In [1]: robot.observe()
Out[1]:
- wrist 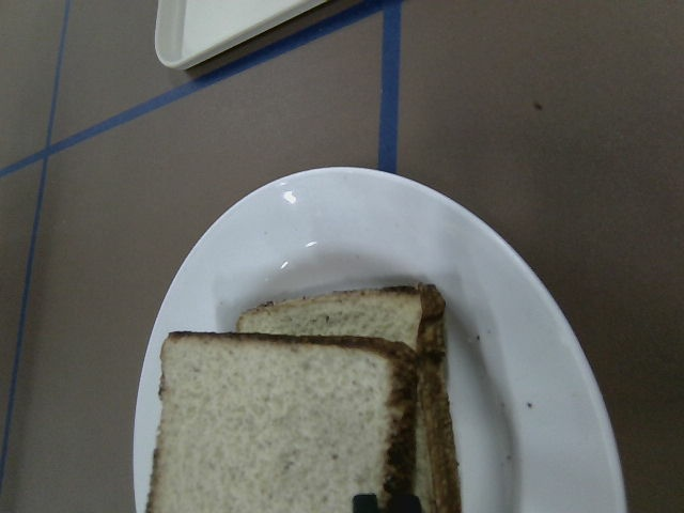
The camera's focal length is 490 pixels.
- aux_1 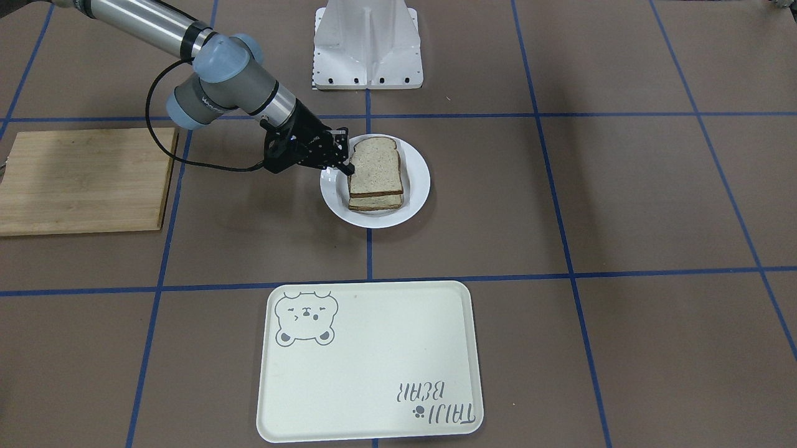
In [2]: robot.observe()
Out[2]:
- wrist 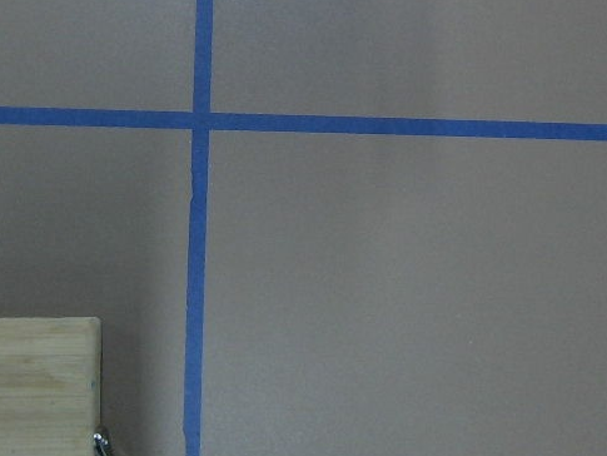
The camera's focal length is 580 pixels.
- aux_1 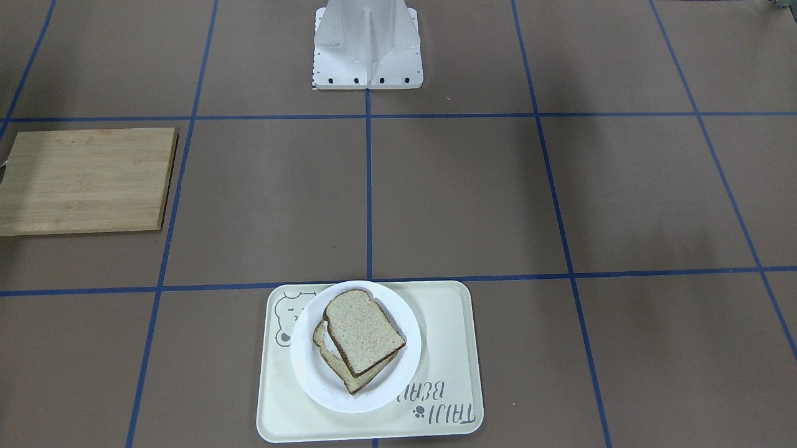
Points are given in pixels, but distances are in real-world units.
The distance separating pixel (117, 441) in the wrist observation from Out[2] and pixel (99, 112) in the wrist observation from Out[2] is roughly 7.6 inches.
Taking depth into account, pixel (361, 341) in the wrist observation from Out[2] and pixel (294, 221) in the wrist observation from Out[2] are 3.2 inches apart.
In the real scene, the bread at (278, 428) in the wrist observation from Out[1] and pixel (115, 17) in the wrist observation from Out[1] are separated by 16.8 inches, point to point.
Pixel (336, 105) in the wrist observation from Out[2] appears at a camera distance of 13.7 inches.
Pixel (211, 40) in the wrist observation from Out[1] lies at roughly 13.3 inches from the camera.
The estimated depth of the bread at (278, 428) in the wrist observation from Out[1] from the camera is 7.2 inches.
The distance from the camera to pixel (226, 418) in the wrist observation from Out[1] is 7.9 inches.
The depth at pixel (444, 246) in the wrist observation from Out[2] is 14.0 inches.
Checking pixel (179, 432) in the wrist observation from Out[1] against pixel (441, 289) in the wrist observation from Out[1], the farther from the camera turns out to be pixel (179, 432) in the wrist observation from Out[1].
